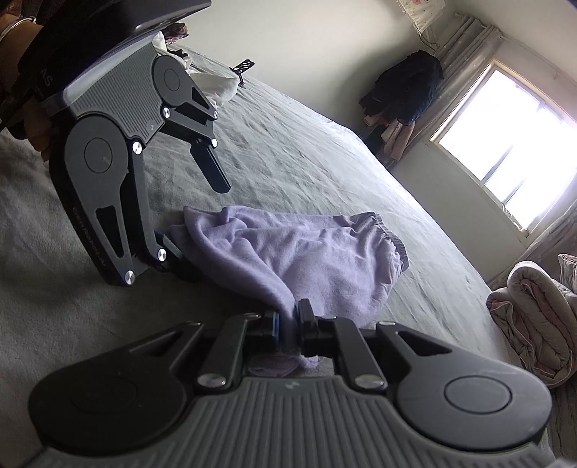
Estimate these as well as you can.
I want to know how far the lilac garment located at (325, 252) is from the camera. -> 27 cm
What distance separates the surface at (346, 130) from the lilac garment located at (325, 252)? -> 164 cm
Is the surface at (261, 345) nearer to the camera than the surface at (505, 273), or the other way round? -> the surface at (261, 345)
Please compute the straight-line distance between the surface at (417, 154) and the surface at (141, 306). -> 278 cm
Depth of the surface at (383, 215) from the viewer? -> 64 cm
